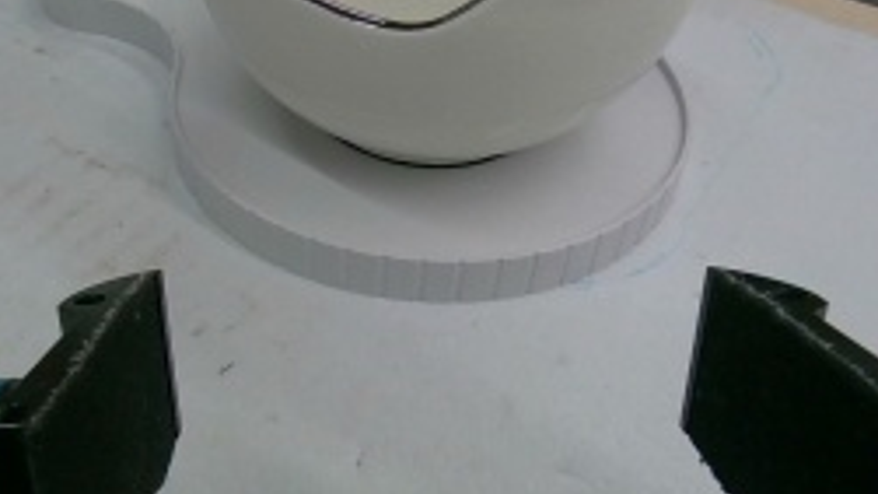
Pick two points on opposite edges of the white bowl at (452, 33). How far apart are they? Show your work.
True span ≈ 10.5 cm
Edge pixels: (236, 52), (659, 52)
Apparent span = 659 - 236 = 423 px
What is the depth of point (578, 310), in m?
0.203
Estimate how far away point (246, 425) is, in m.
0.178
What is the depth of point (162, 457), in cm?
11.0
